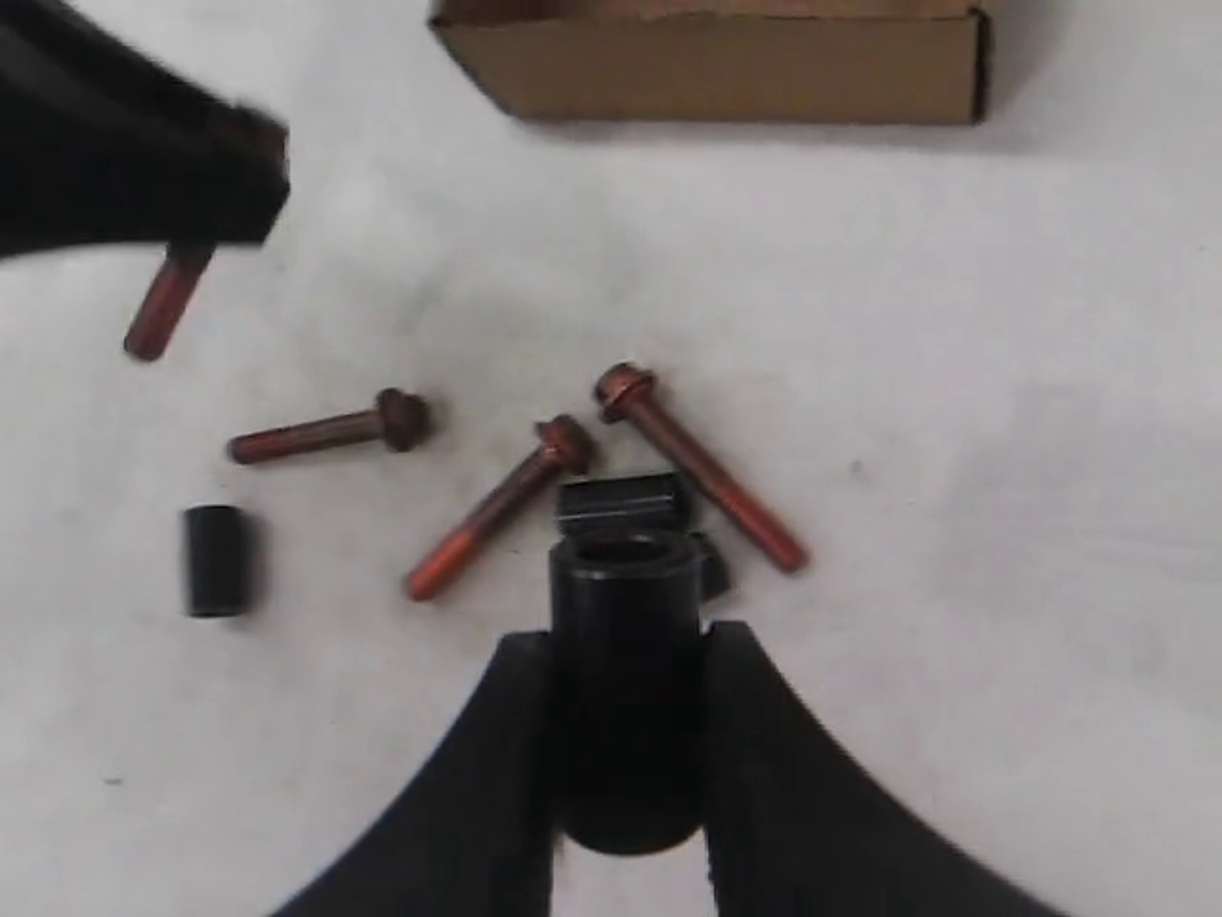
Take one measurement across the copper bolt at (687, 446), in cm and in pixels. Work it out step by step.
Actual size ≈ 6.4 cm
Endpoints: (603, 375), (795, 538)
Size in the image = √((795 - 603)² + (538 - 375)²) = 252 px
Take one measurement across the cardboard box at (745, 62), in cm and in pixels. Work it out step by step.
Actual size ≈ 13.5 cm
Endpoints: (459, 62), (988, 62)
Size in the image = 988 - 459 = 529 px
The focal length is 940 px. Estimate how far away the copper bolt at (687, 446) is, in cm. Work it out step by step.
Distance from the camera = focal length · actual size / size in the image = 940 · 6.4 / 252 = 23.9 cm
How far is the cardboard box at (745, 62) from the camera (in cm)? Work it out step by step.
Distance from the camera = focal length · actual size / size in the image = 940 · 13.5 / 529 = 24.0 cm
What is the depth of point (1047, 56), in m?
0.227
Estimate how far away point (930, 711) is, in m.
0.213
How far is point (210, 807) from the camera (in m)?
0.262
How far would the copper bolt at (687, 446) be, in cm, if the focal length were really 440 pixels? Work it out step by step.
Distance from the camera = focal length · actual size / size in the image = 440 · 6.4 / 252 = 11.2 cm
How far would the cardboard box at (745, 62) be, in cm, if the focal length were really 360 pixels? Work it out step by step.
Distance from the camera = focal length · actual size / size in the image = 360 · 13.5 / 529 = 9.2 cm
